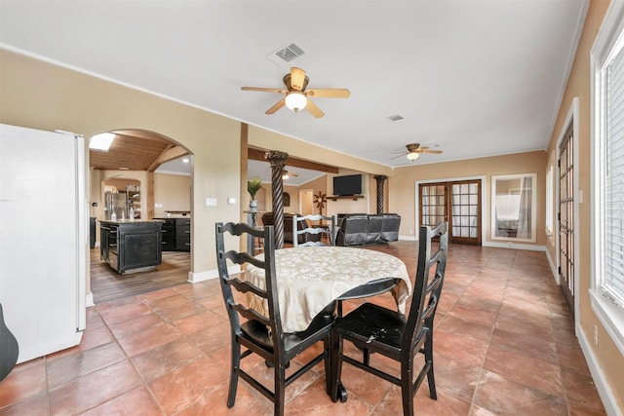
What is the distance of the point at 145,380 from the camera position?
1.54 meters

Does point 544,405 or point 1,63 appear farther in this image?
point 1,63

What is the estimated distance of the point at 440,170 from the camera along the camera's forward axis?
753cm

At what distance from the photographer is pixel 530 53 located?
2.25 m

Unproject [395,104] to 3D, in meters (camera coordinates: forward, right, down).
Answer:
(3.44, 1.17, -1.45)

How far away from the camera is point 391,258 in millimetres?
1686

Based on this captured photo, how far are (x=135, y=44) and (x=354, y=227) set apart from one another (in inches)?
193

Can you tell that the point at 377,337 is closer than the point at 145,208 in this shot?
Yes

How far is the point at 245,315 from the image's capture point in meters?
1.21

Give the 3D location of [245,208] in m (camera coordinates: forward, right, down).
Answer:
(4.12, -1.12, 0.02)

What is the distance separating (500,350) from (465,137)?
14.7 feet

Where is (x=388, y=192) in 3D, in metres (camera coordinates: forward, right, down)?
(8.58, 2.67, -0.55)

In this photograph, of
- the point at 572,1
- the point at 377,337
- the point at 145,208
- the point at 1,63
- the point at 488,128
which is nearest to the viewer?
the point at 377,337

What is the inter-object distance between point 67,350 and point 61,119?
216 cm

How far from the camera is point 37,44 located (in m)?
2.16

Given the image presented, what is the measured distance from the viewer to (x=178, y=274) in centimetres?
396

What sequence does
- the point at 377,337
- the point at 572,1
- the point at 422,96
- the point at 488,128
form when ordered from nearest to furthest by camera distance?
the point at 377,337 < the point at 572,1 < the point at 422,96 < the point at 488,128

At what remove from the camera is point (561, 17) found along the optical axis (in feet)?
6.00

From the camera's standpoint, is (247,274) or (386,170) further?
(386,170)

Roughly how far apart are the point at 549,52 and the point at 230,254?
322cm

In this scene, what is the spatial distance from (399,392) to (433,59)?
2.75 meters

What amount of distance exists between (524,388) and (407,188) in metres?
7.22

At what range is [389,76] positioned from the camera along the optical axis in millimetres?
2672
